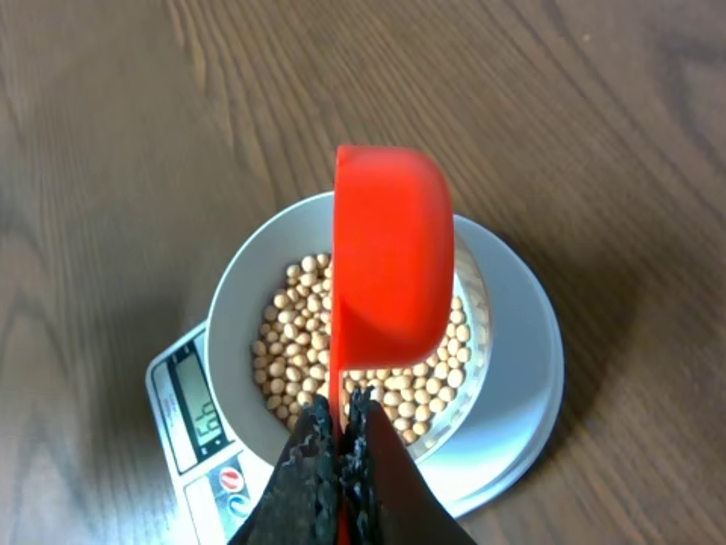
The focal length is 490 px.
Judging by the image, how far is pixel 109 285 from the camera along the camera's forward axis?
35.0 cm

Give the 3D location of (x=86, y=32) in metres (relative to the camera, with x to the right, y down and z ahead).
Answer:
(-0.280, -0.243, 0.473)

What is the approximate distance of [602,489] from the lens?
0.222 meters

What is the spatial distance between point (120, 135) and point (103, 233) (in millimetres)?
92

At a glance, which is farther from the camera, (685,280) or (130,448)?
(130,448)

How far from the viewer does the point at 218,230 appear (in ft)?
1.103

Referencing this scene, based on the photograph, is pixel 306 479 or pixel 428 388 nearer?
pixel 306 479

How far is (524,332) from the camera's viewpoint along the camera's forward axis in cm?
21.5

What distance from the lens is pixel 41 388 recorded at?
337 millimetres

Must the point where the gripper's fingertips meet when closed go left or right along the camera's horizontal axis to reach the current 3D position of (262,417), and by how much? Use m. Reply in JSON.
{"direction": "left", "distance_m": 0.037}

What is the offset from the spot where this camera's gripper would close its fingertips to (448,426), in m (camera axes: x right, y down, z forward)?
(0.037, 0.020, 0.082)

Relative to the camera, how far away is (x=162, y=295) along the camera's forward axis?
33.2 centimetres

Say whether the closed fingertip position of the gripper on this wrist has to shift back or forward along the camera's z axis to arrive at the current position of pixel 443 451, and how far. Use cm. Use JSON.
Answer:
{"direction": "forward", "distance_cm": 11.4}

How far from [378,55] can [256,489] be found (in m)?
0.288

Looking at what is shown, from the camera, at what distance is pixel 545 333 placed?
0.704 ft

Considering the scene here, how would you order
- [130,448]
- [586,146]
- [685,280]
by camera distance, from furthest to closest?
1. [130,448]
2. [586,146]
3. [685,280]

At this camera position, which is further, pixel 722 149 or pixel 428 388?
pixel 722 149

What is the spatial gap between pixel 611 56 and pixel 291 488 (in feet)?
1.020

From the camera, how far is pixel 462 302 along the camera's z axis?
8.58 inches

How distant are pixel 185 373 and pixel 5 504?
6.73 inches

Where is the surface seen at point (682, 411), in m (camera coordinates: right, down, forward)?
(0.139, 0.060, 0.224)

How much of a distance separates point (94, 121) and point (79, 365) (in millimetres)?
222

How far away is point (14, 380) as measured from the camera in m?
0.349

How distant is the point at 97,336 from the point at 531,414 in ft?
0.952

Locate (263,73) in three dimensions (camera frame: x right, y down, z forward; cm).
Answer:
(-7.7, -15.4, 37.4)

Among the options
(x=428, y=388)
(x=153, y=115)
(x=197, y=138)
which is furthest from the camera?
(x=153, y=115)

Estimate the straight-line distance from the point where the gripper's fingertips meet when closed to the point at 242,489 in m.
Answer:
0.182
